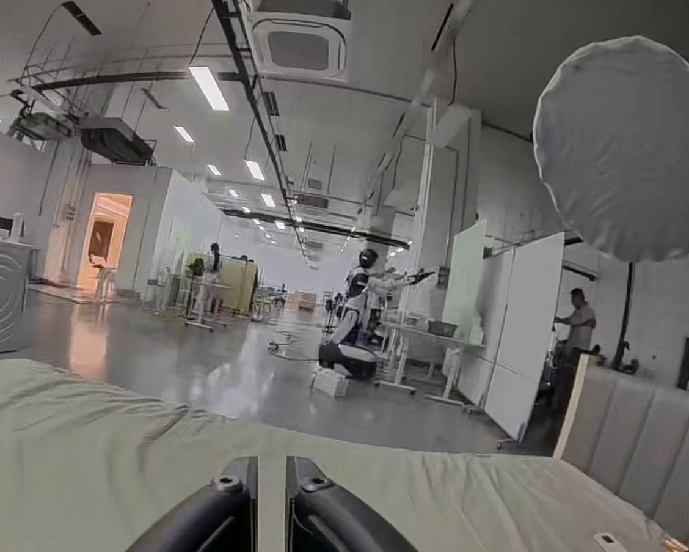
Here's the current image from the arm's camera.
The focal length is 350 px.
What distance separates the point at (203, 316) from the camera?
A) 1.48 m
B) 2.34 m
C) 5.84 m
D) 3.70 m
C
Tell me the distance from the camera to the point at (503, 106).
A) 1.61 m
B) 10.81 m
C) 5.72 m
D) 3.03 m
C
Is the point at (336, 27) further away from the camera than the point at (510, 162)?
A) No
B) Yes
A
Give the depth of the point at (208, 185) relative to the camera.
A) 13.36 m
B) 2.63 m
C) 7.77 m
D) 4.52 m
C
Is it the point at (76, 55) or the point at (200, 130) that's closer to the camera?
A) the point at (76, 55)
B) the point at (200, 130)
A
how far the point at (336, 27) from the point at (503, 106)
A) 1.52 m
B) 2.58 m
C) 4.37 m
C
